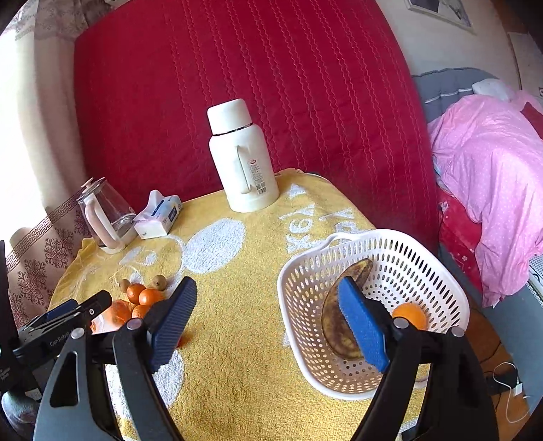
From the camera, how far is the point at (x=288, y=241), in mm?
Estimated at 365 millimetres.
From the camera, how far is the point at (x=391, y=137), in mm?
Estimated at 818 millimetres.
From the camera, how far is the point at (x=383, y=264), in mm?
Estimated at 239 millimetres.
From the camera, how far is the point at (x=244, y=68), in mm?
Estimated at 747 millimetres.
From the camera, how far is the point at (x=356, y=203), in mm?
Estimated at 895 millimetres.
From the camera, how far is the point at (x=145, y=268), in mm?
Estimated at 382 millimetres.
